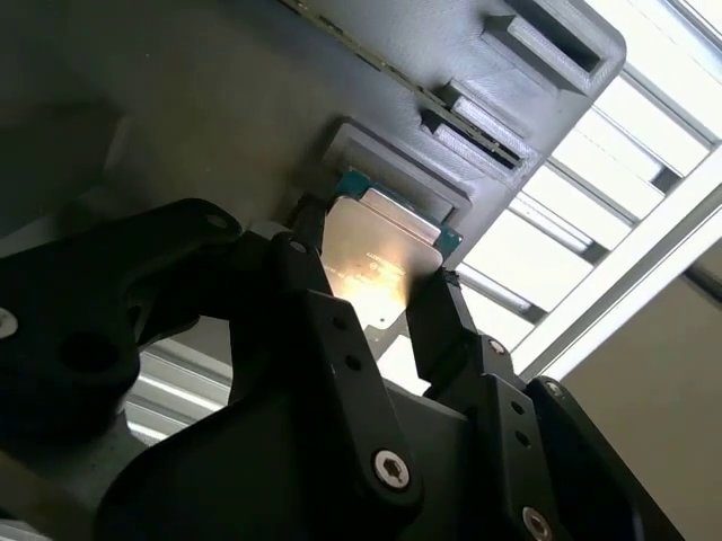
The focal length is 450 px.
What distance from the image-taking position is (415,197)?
6.57 inches

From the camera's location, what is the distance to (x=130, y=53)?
0.502ft

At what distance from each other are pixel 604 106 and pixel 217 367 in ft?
0.696

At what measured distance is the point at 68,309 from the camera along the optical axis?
0.215 feet

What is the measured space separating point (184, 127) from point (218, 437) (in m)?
0.135

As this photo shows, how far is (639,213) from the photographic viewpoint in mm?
192

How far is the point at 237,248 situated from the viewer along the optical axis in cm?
10.8

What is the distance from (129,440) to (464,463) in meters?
0.055

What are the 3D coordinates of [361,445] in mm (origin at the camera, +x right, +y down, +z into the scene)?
(0, 25, 62)

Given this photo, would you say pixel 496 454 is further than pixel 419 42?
No

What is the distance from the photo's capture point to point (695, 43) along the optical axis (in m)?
0.160

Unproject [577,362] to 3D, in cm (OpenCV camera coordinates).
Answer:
(11.3, 4.8, 23.1)

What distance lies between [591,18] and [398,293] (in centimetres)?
10.3

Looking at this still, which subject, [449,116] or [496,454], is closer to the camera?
[496,454]

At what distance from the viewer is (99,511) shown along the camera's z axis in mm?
52

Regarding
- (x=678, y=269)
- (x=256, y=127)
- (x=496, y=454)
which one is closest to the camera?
(x=496, y=454)

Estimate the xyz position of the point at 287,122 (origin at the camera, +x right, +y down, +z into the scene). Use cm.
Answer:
(-2.7, -5.5, 16.5)

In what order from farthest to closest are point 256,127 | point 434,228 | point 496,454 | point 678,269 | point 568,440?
point 678,269
point 256,127
point 434,228
point 568,440
point 496,454

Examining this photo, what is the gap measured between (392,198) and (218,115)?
0.076 m

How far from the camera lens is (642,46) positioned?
160 millimetres

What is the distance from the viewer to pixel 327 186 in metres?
0.176

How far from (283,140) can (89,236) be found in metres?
0.099
